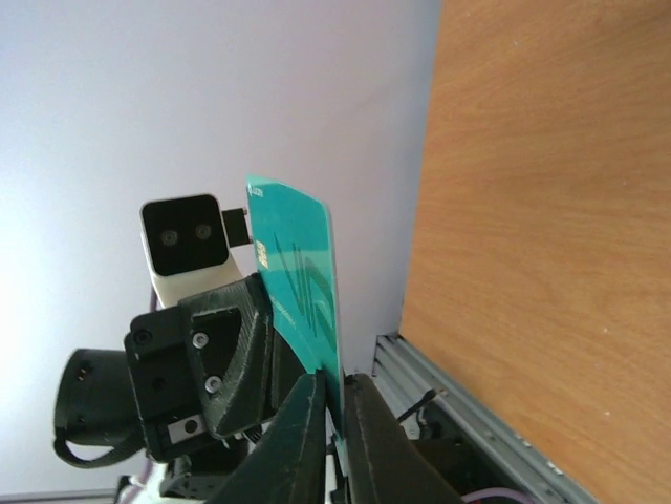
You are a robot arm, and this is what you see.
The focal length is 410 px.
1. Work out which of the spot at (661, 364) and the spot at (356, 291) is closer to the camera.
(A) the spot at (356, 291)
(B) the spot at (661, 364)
B
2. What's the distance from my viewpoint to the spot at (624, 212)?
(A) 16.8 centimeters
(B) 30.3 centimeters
B
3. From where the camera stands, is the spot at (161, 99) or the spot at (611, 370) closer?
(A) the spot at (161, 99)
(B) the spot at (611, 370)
B
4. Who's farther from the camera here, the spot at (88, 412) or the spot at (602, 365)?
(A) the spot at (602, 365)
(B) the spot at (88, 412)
A
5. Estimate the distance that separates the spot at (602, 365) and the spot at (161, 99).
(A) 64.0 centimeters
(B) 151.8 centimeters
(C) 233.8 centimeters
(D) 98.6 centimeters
A
